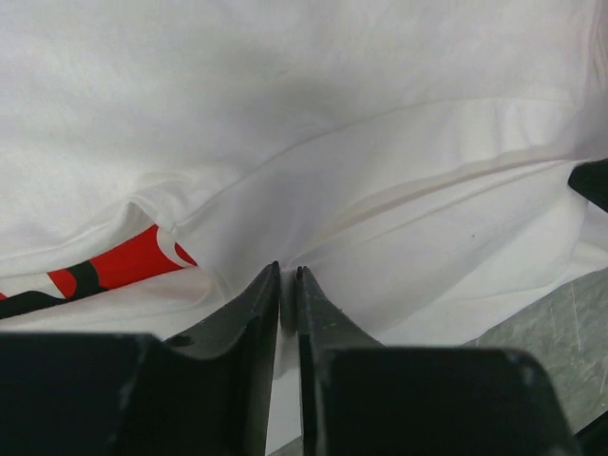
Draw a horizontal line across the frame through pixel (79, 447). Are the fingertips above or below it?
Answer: Above.
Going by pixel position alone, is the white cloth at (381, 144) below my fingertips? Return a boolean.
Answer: False.
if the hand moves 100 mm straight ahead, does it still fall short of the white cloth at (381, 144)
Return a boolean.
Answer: False
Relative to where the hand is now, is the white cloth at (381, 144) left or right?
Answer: Right.
